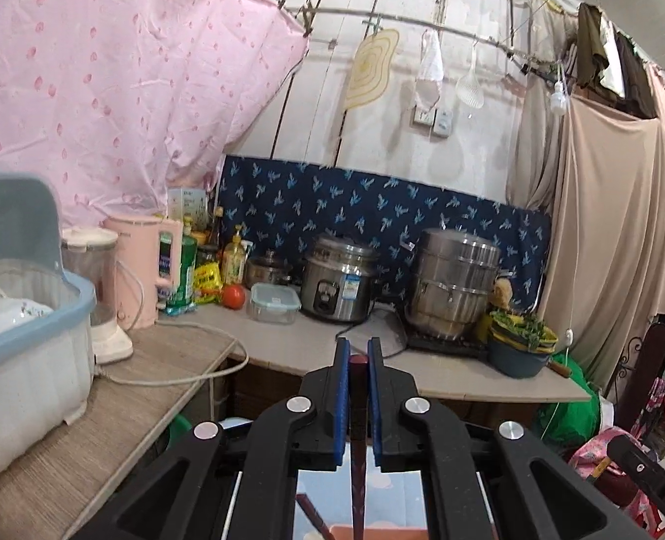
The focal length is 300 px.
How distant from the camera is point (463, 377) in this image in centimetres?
73.7

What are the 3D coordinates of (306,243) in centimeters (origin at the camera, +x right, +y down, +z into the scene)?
(-10.7, -10.7, 123.2)

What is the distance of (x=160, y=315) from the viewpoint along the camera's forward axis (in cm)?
68.9

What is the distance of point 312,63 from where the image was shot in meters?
1.170

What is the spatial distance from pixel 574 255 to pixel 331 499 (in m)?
1.231

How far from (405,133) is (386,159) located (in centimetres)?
15.6

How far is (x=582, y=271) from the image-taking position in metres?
0.960

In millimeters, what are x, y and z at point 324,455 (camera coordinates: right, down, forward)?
(-3, 46, 66)

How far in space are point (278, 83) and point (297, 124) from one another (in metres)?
0.220

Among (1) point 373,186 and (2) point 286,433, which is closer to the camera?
(2) point 286,433

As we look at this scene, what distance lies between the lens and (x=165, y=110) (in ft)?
2.312

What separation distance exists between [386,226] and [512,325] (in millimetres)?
616

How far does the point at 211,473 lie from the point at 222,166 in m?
1.301

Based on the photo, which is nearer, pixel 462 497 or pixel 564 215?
pixel 462 497

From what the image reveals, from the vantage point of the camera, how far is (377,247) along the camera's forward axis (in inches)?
47.26

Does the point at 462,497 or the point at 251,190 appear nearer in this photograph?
the point at 462,497

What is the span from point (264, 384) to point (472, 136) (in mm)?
1312

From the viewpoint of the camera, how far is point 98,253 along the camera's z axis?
41.7cm

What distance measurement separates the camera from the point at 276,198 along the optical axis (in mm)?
1203

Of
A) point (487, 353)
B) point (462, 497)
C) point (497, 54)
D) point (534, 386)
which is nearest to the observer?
point (462, 497)

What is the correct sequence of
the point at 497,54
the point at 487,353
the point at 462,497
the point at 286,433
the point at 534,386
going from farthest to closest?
the point at 497,54, the point at 487,353, the point at 534,386, the point at 286,433, the point at 462,497

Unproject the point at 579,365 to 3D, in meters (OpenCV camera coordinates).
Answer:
(1.197, 0.482, 1.066)

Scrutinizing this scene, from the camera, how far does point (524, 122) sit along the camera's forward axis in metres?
1.090
